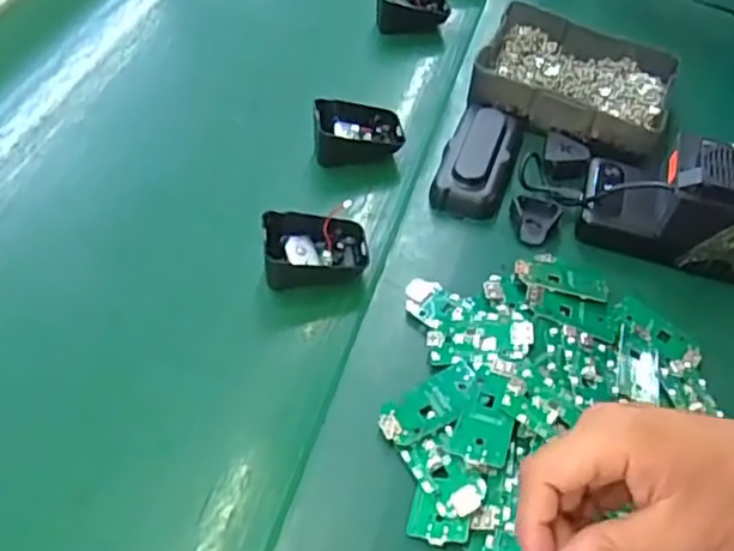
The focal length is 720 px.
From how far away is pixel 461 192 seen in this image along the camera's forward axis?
0.511m

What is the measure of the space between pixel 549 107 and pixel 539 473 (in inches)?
13.73

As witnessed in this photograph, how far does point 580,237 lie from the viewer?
0.510 meters

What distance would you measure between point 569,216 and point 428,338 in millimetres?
155

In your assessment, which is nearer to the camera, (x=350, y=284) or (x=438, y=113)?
(x=350, y=284)

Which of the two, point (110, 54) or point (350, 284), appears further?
point (110, 54)

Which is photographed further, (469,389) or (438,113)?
(438,113)

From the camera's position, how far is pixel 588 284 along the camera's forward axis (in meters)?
0.474

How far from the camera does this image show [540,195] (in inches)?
20.46

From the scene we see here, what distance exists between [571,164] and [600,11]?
28.5cm

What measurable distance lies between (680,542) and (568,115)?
365 mm

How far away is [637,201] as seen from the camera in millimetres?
479

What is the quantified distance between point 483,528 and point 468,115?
1.074ft

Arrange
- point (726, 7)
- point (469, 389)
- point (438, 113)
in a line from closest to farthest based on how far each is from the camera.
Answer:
point (469, 389), point (438, 113), point (726, 7)

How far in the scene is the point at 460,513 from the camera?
15.06 inches

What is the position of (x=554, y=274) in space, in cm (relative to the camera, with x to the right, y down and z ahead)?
(12.9, -0.1, 47.5)

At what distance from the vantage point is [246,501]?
1.329 ft

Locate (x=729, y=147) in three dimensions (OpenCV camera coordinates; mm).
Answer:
(250, -88, 461)

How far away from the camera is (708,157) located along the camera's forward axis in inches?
17.94

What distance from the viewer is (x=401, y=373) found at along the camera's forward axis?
1.441ft

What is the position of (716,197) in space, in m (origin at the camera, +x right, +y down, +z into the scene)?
(0.231, -0.052, 0.445)

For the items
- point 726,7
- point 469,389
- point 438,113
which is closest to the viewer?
point 469,389

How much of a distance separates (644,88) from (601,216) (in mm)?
163
